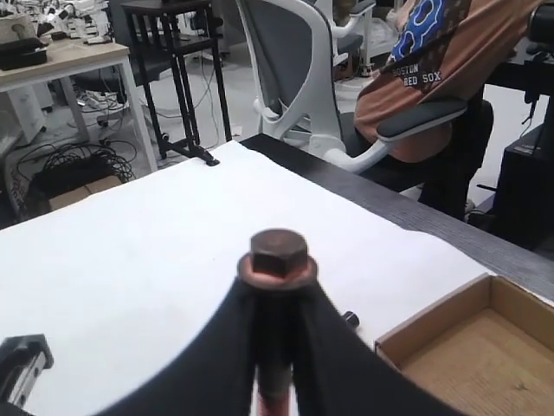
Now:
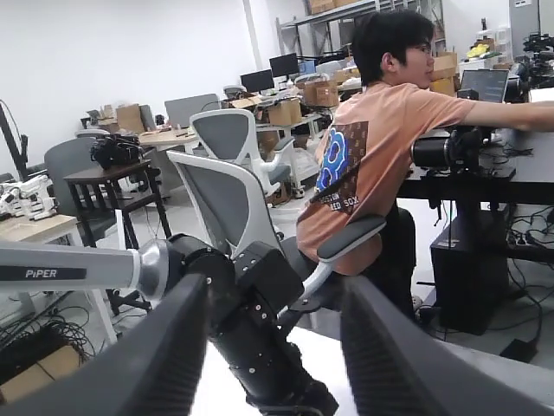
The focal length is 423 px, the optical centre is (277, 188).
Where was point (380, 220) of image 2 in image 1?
[460, 105]
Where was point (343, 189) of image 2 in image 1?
[425, 60]
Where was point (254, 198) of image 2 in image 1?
[319, 50]
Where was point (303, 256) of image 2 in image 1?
[358, 134]
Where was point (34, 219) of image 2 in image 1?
[87, 43]
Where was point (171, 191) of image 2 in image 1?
[231, 47]
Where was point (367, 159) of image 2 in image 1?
[467, 24]
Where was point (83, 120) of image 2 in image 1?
out of view
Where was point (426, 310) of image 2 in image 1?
[476, 216]
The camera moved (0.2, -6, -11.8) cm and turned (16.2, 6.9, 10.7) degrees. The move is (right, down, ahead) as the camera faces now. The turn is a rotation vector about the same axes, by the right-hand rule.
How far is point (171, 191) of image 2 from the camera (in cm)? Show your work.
Match in image 1: (231, 47)
Lens distortion: small
Corrected for the turn = (231, 47) rotated by (-16.2, -6.9, -10.7) degrees = (168, 184)
Disparity in y = 184 - 191 = -7 px, too small to triangulate
Depth by eye: about 430.2 cm
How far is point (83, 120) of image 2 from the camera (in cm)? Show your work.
Match in image 1: out of view, so can't triangulate
Depth by eye: about 441.0 cm
